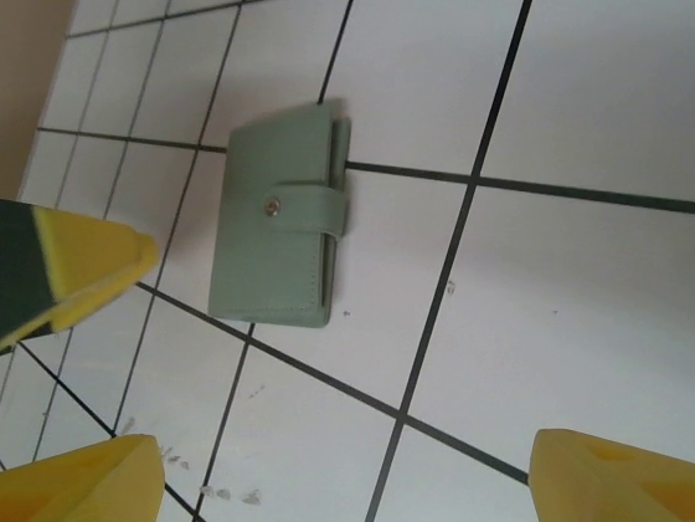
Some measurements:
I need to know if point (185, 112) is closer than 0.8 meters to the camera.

yep

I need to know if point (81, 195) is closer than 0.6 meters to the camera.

yep

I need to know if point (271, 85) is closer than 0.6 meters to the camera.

yep

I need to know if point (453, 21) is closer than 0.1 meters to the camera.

nope

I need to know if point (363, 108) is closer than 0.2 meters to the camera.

nope

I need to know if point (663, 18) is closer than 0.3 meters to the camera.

yep

